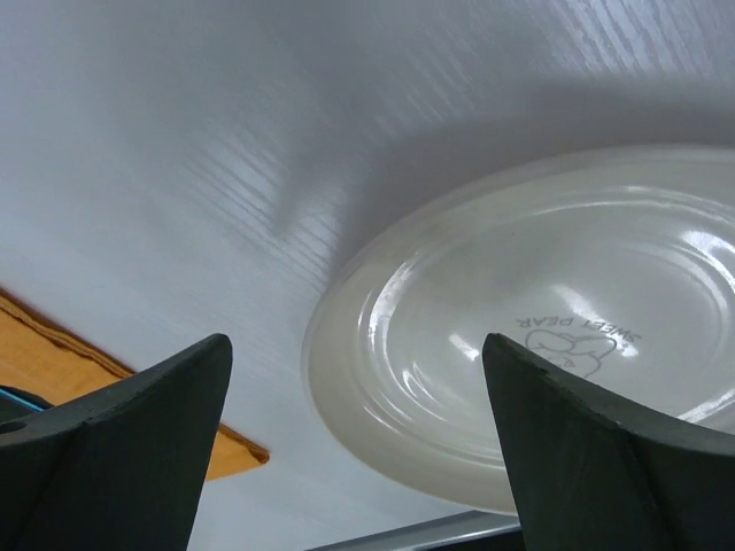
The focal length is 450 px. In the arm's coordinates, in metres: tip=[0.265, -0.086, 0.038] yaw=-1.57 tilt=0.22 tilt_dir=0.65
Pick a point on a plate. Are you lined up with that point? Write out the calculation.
Plate: at (593, 257)
Where the gripper would land: (364, 301)
Error right in the image: about 0.074 m
Error up in the image: about 0.024 m
Image right, in the arm's axes = (cos(yaw), sin(yaw)) = (cos(-1.57), sin(-1.57)) = (0.001, -1.000)
Image up, in the arm's axes = (-sin(yaw), cos(yaw)) = (1.000, 0.001)
Move = error right * image right + error up * image up = 0.074 * (0.001, -1.000) + 0.024 * (1.000, 0.001) = (0.024, -0.074) m
Goal = tip + move = (0.265, -0.086) + (0.024, -0.074) = (0.289, -0.160) m
Length of the move = sqrt(0.024^2 + (-0.074)^2) = 0.078 m
Lined up (within 0.02 m)? 0.078 >= 0.02, so no
